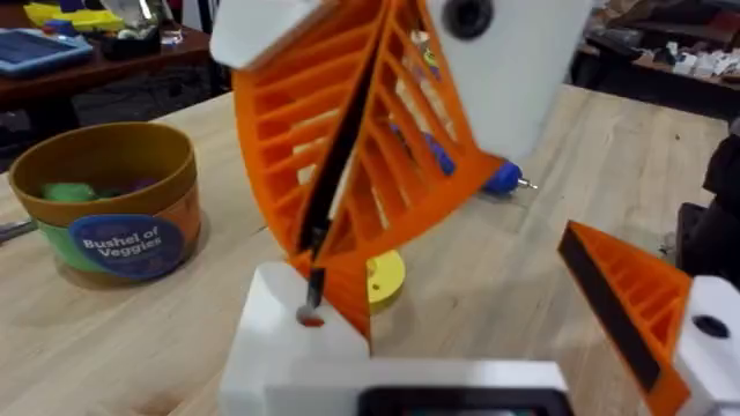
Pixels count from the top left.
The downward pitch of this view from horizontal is 35 deg.
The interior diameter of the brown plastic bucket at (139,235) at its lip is 138mm.
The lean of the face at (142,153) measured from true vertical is 7 deg.
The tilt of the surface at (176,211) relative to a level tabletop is 84 deg.
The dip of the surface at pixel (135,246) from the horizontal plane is 82 deg.
